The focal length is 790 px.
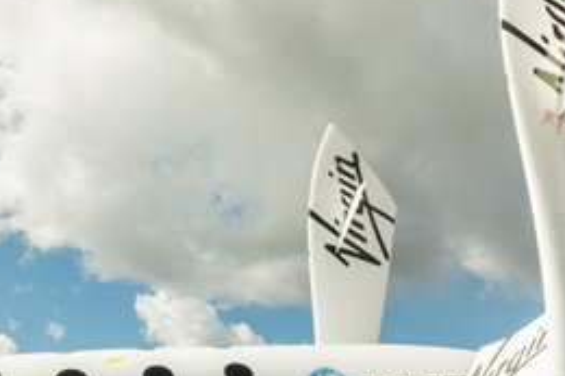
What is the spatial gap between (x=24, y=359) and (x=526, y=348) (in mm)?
5936

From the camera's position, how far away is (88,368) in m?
8.90

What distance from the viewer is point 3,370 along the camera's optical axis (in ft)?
28.2

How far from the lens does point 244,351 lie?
386 inches

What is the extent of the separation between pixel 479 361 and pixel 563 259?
2.39 meters

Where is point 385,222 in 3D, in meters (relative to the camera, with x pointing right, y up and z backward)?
(1.71, -0.63, -13.79)

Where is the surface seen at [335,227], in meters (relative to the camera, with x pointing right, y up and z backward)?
(0.85, -0.68, -13.36)

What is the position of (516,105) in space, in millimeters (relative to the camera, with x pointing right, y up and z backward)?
(2567, 884, -9460)

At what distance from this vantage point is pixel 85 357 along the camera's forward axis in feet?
29.8

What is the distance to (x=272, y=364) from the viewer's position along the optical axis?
9684mm

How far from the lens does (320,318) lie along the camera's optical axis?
12631mm

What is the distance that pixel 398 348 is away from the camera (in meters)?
10.7

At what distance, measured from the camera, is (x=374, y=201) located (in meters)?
13.9

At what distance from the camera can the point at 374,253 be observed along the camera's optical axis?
1337 centimetres
